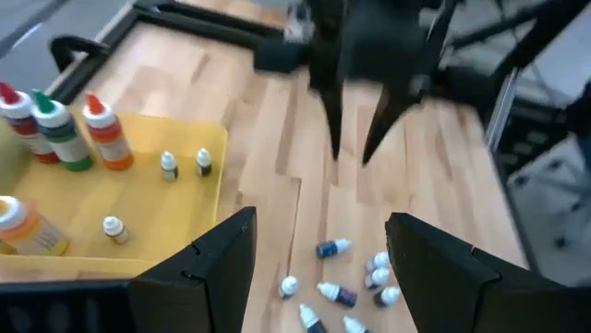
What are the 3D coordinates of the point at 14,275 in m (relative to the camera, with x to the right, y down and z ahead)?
(-0.295, 0.110, 0.309)

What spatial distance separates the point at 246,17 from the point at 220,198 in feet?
1.471

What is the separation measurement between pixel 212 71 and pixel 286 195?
0.281m

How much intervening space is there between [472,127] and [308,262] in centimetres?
46.8

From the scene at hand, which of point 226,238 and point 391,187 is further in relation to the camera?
point 391,187

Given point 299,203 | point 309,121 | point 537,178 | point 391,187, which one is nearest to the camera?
point 299,203

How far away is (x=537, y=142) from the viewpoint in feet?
2.271

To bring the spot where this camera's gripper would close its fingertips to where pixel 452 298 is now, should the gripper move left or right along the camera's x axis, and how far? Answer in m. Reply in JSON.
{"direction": "right", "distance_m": 0.026}

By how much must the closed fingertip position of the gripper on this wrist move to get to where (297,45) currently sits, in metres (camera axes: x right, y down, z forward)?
(-0.010, -0.120, 0.134)

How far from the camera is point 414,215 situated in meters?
0.462

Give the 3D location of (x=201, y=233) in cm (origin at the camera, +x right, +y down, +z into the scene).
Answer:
(-12.2, 8.1, 37.7)

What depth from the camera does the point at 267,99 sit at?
53.5 centimetres

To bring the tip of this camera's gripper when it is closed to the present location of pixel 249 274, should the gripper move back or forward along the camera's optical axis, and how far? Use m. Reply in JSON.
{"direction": "back", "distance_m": 0.017}

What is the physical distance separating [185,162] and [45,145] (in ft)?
0.526

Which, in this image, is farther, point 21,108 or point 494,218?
point 494,218

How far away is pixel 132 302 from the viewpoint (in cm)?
3.6

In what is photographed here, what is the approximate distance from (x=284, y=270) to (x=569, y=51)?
3.608 metres

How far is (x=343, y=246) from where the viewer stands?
15.44 inches

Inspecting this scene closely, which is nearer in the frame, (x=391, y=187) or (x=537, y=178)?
(x=391, y=187)

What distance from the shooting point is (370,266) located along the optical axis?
38.9 centimetres

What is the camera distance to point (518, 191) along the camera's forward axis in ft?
5.794

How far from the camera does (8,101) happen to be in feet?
1.007

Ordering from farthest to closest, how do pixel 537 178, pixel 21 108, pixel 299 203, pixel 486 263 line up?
pixel 537 178
pixel 299 203
pixel 21 108
pixel 486 263

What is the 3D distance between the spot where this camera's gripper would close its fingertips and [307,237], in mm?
304

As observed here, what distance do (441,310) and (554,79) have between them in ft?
10.472

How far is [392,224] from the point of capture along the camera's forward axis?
100 mm

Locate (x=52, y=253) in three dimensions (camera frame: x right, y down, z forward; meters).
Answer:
(-0.261, 0.090, 0.314)
